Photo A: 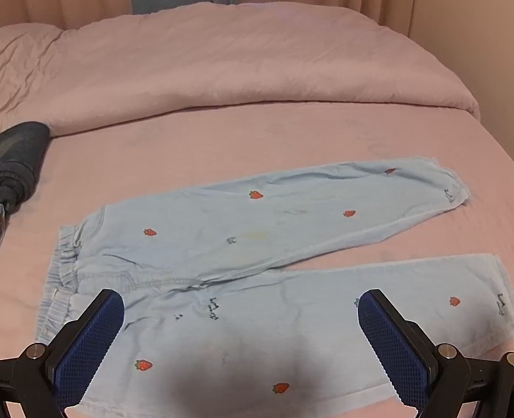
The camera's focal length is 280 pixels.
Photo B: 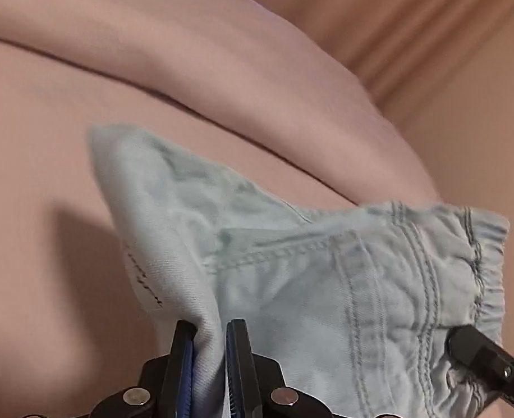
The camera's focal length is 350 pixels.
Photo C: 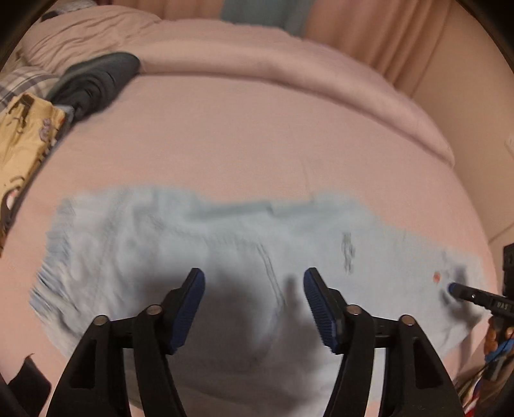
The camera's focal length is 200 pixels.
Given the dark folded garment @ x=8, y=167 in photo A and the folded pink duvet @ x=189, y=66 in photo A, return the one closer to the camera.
Pretty sure it's the dark folded garment.
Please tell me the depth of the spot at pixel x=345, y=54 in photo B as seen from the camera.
The spot at pixel x=345, y=54 in photo B sits about 1232 millimeters away.
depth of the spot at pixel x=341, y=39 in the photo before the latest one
Estimated at 1183 millimeters.
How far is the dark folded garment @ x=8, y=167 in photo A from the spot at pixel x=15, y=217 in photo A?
About 99 millimeters.
